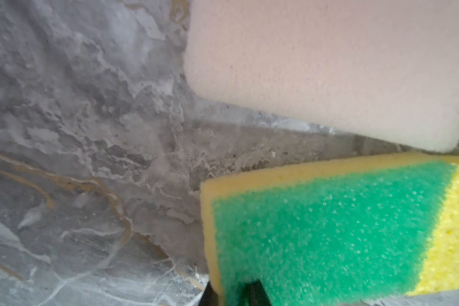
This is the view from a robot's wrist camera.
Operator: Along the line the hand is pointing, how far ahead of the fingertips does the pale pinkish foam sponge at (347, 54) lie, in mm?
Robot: 20 mm.
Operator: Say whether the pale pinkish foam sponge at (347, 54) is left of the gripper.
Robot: nope
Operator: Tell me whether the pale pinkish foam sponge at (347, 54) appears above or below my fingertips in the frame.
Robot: In the frame, the pale pinkish foam sponge at (347, 54) is above the fingertips.
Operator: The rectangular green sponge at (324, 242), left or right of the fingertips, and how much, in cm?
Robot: 4.1 cm right, roughly.
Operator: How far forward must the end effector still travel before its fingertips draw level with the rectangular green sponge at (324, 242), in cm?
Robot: Estimated 1.0 cm.
